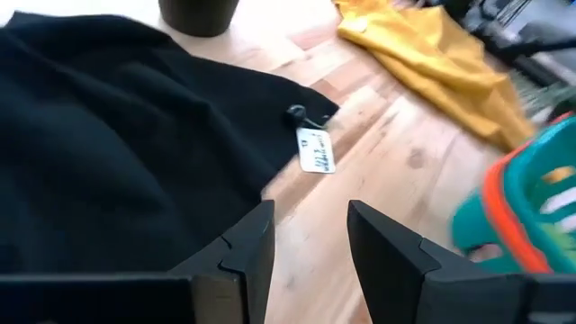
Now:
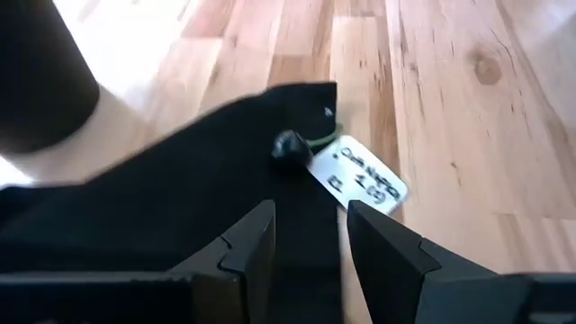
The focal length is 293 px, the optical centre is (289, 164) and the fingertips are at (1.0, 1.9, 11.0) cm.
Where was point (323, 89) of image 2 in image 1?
[331, 106]
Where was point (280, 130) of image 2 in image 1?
[298, 105]
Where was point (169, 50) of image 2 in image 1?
[274, 37]
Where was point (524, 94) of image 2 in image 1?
[424, 181]
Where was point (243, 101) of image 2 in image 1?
[291, 82]
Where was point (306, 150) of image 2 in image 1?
[302, 121]
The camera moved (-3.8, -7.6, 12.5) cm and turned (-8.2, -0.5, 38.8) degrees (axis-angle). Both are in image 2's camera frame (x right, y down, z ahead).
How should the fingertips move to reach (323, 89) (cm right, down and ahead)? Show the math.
Match in image 1: (331, 106)
Lens distortion: small
With the camera's turn undone = (331, 106) rotated by (8.2, 0.5, -38.8) degrees = (274, 49)
Shift in x = 274 − 323 = -49 px
Pixels from centre = 274 − 289 = -15 px
Depth = (focal length × move right − pixels from centre × move ahead) ÷ shift = (293 × (-3.8) − (-15) × 12.5) ÷ (-49) = (-1113.4 − (-187.5)) ÷ (-49) = -925.9 ÷ (-49) = 18.9 cm
Right of the camera = (x − centre x) × depth ÷ focal length = (323 − 289) × 18.9 ÷ 293 = 2.2 cm
Down from the camera = (y − centre y) × depth ÷ focal length = (89 − 164) × 18.9 ÷ 293 = -4.8 cm
Offset = (right, down, depth) − fingertips = (2.2, -4.8, 18.9) − (1.0, 1.9, 11.0) = (1.2, -6.7, 7.9) cm
Between the fingers? no
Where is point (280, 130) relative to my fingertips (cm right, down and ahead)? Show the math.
Match in image 1: (298, 105)
Lens distortion: small
With the camera's turn undone = (298, 105) rotated by (8.2, 0.5, -38.8) degrees = (246, 70)
Shift in y = 70 − 130 = -60 px
Pixels from centre = 70 − 164 = -94 px
Depth = (focal length × move down − pixels from centre × move ahead) ÷ shift = (293 × (-7.6) − (-94) × 12.5) ÷ (-60) = (-2226.8 − (-1175)) ÷ (-60) = -1051.8 ÷ (-60) = 17.5 cm
Right of the camera = (x − centre x) × depth ÷ focal length = (280 − 289) × 17.5 ÷ 293 = -0.5 cm
Down from the camera = (y − centre y) × depth ÷ focal length = (130 − 164) × 17.5 ÷ 293 = -2.0 cm
Offset = (right, down, depth) − fingertips = (-0.5, -2.0, 17.5) − (1.0, 1.9, 11.0) = (-1.5, -3.9, 6.5) cm
Between the fingers? no
